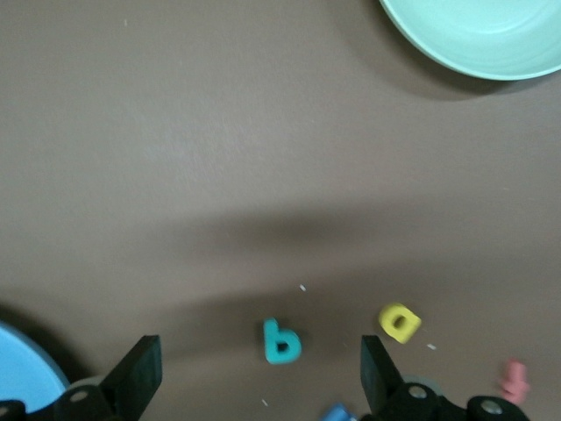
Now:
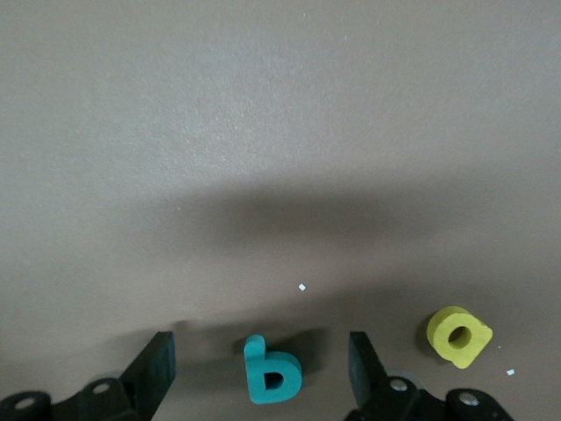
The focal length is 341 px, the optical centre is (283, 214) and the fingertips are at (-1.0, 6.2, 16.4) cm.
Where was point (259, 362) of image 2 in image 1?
[273, 335]
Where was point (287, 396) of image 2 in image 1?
[291, 358]
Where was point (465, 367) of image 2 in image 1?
[404, 342]
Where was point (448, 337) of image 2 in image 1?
[392, 321]
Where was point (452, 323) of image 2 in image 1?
[394, 312]
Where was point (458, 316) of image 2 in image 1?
[397, 308]
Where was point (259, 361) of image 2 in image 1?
[273, 334]
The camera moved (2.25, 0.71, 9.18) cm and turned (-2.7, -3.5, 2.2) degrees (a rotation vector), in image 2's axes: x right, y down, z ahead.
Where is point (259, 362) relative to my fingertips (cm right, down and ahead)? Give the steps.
In image 1: (273, 335)
Lens distortion: small
Corrected for the turn = (273, 335) rotated by (2.7, 3.5, -2.2) degrees = (298, 317)
Shift in y = 317 - 362 = -45 px
Pixels from centre = 317 - 214 = 103 px
Depth = (focal length * move down - pixels from centre * move ahead) / shift = (341 * 0.71 - 103 * 9.18) / (-45) = (242.11 - 945.54) / (-45) = -703.43 / (-45) = 15.6 cm
Right of the camera = (x - centre x) * depth / focal length = (259 - 283) * 15.6 / 341 = -1.1 cm
Down from the camera = (y - centre y) * depth / focal length = (362 - 214) * 15.6 / 341 = 6.8 cm
From the fingertips = (right, down, depth) - fingertips = (-1.1, 6.8, 15.6) - (-1.0, 6.2, 16.4) = (-0.1, 0.6, -0.8) cm
Between the fingers? yes
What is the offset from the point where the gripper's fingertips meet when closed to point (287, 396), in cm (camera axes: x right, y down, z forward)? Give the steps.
In image 1: (291, 358)
Lens distortion: small
Corrected for the turn = (291, 358) rotated by (2.7, 3.5, -2.2) degrees = (317, 339)
Shift in y = 339 - 396 = -57 px
Pixels from centre = 339 - 214 = 125 px
Depth = (focal length * move down - pixels from centre * move ahead) / shift = (341 * 0.71 - 125 * 9.18) / (-57) = (242.11 - 1147.5) / (-57) = -905.39 / (-57) = 15.9 cm
Right of the camera = (x - centre x) * depth / focal length = (287 - 283) * 15.9 / 341 = 0.2 cm
Down from the camera = (y - centre y) * depth / focal length = (396 - 214) * 15.9 / 341 = 8.5 cm
From the fingertips = (right, down, depth) - fingertips = (0.2, 8.5, 15.9) - (-1.0, 6.2, 16.4) = (1.2, 2.3, -0.5) cm
Between the fingers? no
